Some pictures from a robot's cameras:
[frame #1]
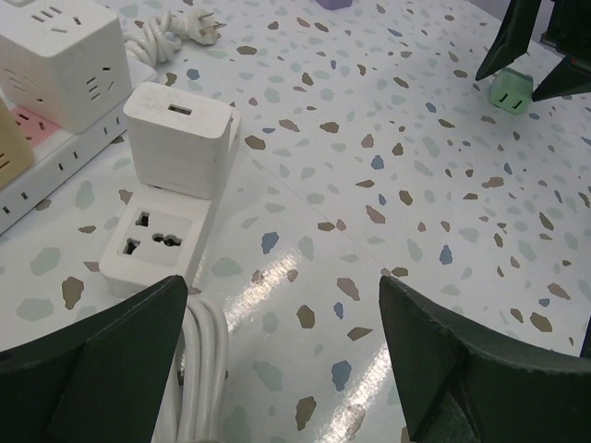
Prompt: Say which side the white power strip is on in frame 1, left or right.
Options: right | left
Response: left

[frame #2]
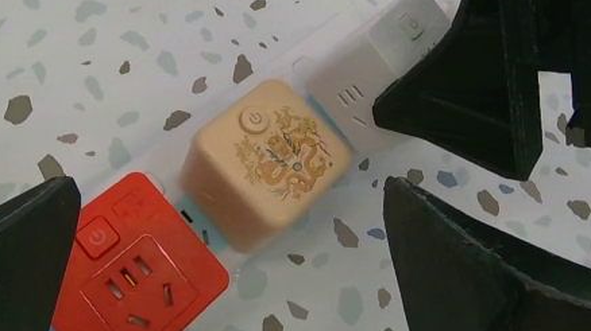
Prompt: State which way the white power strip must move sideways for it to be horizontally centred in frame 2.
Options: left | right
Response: left

